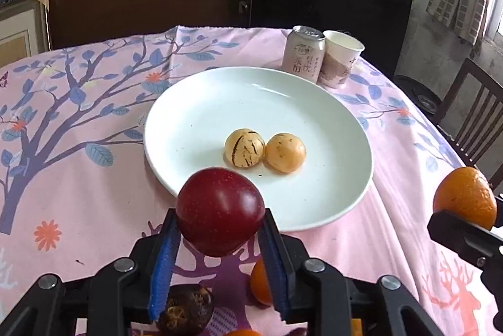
Q: A graduated filter darkens the photo progressively toward its top edge. Which of the dark wrinkled fruit at <187, 313> or the large red fruit at <220, 206> gets darkened more?
A: The large red fruit.
Q: If a loop walks image rows from top to bottom, which of the large red fruit at <220, 206> or the dark wrinkled fruit at <187, 313> does it hit first?
A: The large red fruit.
